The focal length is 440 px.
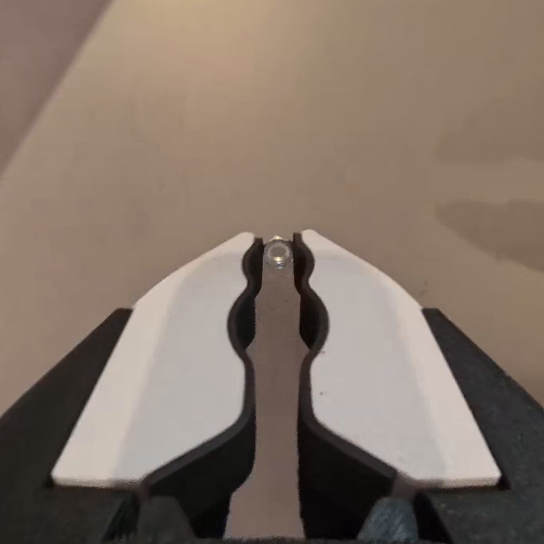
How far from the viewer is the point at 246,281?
0.338ft

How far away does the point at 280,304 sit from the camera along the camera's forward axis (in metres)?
0.179

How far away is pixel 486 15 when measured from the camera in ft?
0.506

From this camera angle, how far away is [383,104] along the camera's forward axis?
161mm

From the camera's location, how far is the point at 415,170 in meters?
0.168

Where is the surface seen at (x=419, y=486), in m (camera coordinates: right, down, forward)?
(0.021, 0.030, 0.062)

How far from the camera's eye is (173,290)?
101 millimetres

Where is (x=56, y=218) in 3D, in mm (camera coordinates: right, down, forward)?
(-79, -20, 164)

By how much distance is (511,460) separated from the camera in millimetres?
65

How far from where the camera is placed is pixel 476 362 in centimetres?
8.1

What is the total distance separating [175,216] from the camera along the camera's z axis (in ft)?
0.547
